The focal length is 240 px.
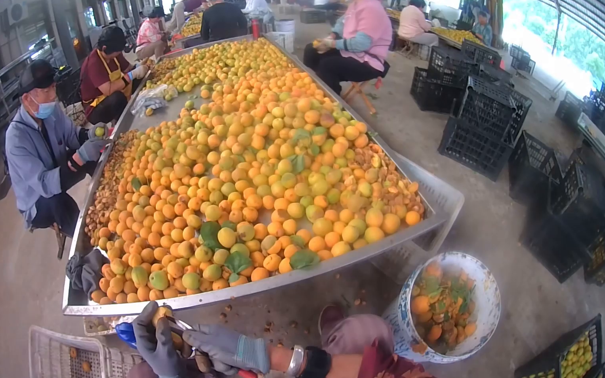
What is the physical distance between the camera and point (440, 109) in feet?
5.696

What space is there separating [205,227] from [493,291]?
0.804 meters

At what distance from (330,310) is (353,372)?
546mm

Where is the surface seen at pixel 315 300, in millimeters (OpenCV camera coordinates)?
(51, 422, 857)

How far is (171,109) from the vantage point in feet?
3.608

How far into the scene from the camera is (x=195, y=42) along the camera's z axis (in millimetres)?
2106

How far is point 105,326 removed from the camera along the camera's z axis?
0.678 m

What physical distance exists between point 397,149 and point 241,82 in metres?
1.060

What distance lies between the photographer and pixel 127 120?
3.241 feet

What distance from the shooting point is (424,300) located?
0.532 metres

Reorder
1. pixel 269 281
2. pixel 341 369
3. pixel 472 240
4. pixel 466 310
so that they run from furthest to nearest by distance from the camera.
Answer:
pixel 472 240
pixel 466 310
pixel 269 281
pixel 341 369

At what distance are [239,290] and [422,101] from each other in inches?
81.65

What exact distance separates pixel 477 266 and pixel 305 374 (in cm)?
58.8

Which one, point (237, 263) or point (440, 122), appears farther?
point (440, 122)

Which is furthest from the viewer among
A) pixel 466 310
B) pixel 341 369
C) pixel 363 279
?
pixel 363 279

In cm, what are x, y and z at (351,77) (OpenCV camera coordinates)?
(33.2, -74.1, 149.2)

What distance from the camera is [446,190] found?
0.884 meters

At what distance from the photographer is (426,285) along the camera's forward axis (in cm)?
56.7

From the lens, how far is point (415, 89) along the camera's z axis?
191.7 cm

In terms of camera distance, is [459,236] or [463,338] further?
[459,236]

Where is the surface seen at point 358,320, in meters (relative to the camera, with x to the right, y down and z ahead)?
(0.105, 0.246, 0.398)

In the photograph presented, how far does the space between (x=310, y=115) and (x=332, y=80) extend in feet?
2.694

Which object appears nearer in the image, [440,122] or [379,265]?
[379,265]
